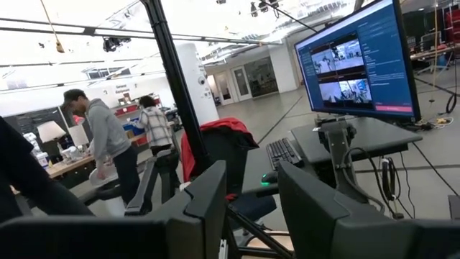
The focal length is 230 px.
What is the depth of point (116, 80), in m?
5.51
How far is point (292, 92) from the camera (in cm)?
619.4
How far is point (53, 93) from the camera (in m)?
4.74
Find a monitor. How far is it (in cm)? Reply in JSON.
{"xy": [353, 56], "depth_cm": 95.2}
